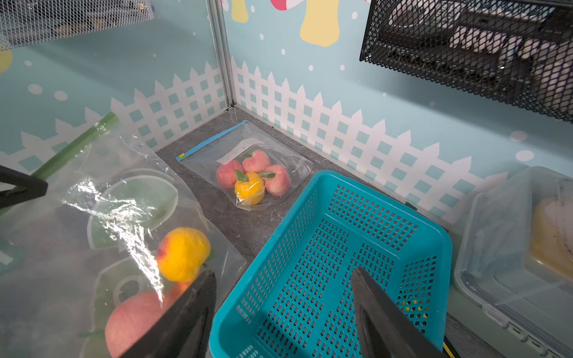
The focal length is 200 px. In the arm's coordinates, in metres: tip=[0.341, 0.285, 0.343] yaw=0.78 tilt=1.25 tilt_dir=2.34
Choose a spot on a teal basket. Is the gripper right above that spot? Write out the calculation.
Teal basket: pixel (285, 315)
Going straight down, the gripper lands at: (276, 357)
Gap right in the picture ≈ 0.015 m
Gap up in the picture ≈ 0.055 m
Picture right, in the arm's axes = (cos(yaw), sin(yaw)) = (cos(0.78), sin(0.78)) = (0.711, 0.703)
Picture up, in the arm's axes = (-sin(yaw), cos(yaw)) = (-0.703, 0.711)
Move = gap right × picture right + gap up × picture up = 0.015 × (0.711, 0.703) + 0.055 × (-0.703, 0.711) = (-0.028, 0.050) m
Goal = tip + move = (0.341, 0.285) + (-0.028, 0.050) = (0.313, 0.335) m
Distance to move = √((-0.028)² + 0.050²) = 0.057 m
Lined up (within 0.02 m)? 0.057 ≥ 0.02, so no
